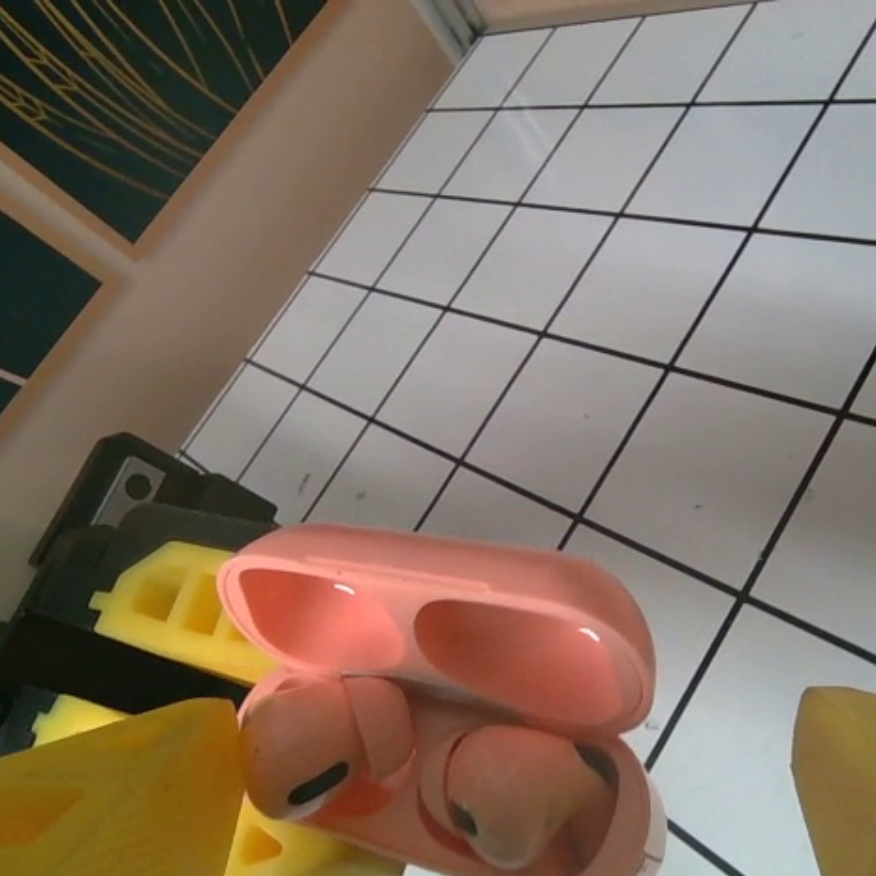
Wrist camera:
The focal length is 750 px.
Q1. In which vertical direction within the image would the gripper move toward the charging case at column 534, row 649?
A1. up

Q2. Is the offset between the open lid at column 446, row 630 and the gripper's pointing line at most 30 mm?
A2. yes

